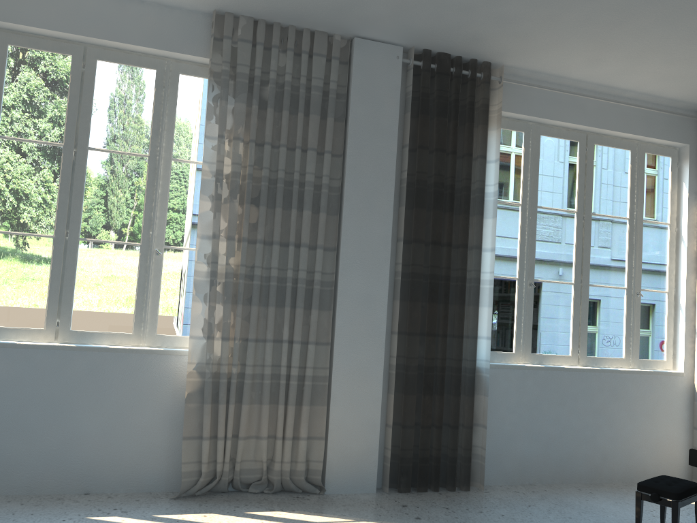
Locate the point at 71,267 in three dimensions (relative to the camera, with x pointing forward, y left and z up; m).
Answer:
(3.93, 1.80, 0.01)

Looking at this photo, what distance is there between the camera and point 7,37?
3886 mm

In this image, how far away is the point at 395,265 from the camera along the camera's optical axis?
4.40 meters

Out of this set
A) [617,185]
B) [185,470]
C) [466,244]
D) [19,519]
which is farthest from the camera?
[617,185]

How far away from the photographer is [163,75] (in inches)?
164

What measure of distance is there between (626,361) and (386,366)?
2214 mm

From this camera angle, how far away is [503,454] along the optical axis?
15.3 ft

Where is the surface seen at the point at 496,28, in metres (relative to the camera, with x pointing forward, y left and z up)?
(4.12, -1.01, 1.64)

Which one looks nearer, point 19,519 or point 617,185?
point 19,519

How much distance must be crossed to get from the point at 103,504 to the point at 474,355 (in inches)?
105

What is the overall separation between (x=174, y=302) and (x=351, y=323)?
122 centimetres

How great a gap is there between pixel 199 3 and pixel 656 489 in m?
4.18

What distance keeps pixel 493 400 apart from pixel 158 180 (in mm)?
2951

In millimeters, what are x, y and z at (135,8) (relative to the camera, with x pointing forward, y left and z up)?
(4028, 1424, 1739)

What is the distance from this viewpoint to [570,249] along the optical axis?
504 centimetres

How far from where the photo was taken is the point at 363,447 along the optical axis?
13.8ft

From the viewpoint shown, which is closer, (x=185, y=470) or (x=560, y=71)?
(x=185, y=470)

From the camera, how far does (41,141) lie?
391 cm

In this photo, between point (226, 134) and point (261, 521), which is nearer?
point (261, 521)

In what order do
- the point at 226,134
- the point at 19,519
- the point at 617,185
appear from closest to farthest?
the point at 19,519 → the point at 226,134 → the point at 617,185

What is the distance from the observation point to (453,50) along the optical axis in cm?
448

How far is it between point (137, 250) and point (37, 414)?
3.90 feet

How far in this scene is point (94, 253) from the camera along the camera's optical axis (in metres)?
3.97
